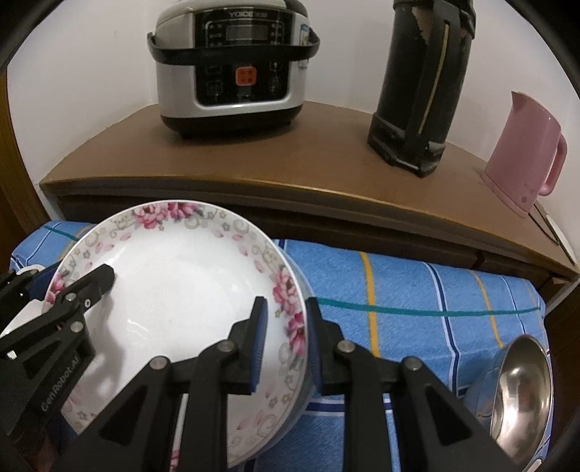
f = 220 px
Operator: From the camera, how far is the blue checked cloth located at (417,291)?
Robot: 17.5 centimetres.
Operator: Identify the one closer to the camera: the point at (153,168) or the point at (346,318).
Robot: The point at (346,318).
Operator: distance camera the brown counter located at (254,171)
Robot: 19.7 centimetres.
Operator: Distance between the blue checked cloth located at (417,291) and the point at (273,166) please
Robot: 18.2 centimetres.
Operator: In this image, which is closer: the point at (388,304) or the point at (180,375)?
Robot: The point at (180,375).
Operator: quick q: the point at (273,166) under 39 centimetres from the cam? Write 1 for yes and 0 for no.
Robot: 1
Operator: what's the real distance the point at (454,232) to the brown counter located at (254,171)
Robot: 22.0 centimetres.
